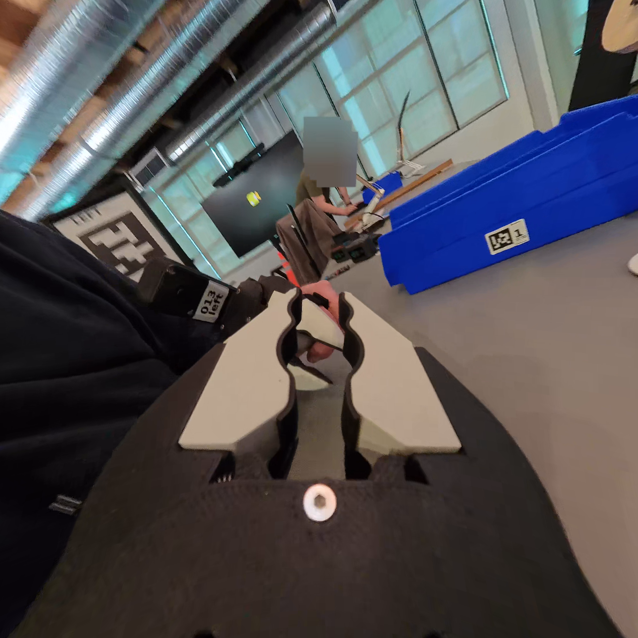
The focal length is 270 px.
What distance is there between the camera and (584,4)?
3.41m

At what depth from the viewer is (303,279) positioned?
2.48m

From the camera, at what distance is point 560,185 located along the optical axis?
0.28 m

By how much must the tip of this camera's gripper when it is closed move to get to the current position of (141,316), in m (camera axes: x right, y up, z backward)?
(-0.243, -0.012, -0.212)

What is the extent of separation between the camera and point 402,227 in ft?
1.13

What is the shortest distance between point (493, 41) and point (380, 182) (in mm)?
4056

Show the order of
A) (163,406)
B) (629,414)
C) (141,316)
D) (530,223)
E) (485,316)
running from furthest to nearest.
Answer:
(141,316), (530,223), (485,316), (629,414), (163,406)

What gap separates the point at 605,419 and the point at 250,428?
0.636 ft

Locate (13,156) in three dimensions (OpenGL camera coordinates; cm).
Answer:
(-300.8, 160.0, -263.2)

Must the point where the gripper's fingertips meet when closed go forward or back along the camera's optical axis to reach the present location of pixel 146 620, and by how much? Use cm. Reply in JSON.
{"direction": "back", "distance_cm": 11.5}

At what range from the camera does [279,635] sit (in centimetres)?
3.6

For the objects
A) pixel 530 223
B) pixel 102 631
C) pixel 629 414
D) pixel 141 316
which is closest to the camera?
pixel 102 631

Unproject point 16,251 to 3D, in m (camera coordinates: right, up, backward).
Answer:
(-0.298, 0.067, -0.263)

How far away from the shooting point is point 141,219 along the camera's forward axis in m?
0.79

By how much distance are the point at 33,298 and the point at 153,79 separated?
3.74 m

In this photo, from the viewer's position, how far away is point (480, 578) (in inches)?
1.62

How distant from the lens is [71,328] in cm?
25.8

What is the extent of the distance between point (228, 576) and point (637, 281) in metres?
0.32

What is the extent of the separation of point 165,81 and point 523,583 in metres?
4.03

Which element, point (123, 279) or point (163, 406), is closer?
point (163, 406)

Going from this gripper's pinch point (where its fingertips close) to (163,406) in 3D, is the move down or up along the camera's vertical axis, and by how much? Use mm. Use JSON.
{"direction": "down", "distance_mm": 38}

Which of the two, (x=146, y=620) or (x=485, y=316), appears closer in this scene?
(x=146, y=620)

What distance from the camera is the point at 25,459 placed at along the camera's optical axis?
0.18m

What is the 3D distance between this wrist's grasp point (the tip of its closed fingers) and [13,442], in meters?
0.24

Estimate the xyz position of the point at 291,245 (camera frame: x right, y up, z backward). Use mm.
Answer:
(-241, 659, -2385)

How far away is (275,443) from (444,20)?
19.377 ft

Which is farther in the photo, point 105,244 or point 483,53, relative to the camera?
point 483,53
